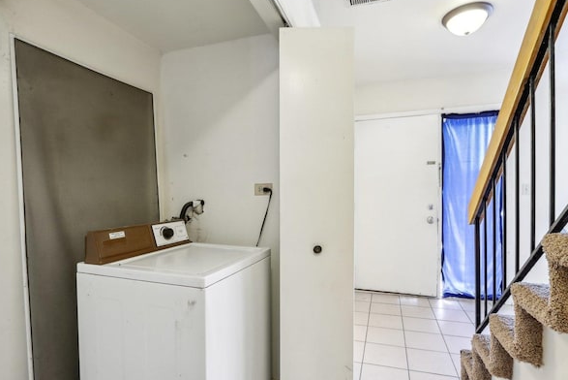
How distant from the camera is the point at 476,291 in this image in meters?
1.67

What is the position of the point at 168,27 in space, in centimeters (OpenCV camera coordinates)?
(-76, -107, 185)

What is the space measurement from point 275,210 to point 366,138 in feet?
6.61

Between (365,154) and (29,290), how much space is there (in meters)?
3.16

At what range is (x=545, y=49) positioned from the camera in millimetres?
991

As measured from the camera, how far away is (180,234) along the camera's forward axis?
186 centimetres

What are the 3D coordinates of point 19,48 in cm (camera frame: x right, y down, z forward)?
(-126, -67, 136)

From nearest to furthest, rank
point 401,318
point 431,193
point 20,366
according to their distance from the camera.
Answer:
1. point 20,366
2. point 401,318
3. point 431,193

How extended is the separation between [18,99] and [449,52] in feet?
10.7

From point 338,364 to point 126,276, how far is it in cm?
112

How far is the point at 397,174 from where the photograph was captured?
3284 millimetres

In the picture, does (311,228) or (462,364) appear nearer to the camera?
(311,228)

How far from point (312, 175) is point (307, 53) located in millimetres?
627

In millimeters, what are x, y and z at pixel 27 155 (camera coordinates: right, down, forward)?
(-1256, -167, 1386)

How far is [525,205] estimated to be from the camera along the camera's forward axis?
2.66 meters

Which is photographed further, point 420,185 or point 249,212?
point 420,185

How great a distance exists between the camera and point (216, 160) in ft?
6.60

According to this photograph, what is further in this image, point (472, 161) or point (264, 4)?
point (472, 161)

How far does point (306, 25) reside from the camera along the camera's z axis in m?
1.70

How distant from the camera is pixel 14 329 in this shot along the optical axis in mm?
1344

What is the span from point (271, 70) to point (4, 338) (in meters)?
2.00

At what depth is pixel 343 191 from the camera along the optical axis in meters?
1.39

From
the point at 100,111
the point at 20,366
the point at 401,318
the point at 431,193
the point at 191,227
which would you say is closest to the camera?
the point at 20,366
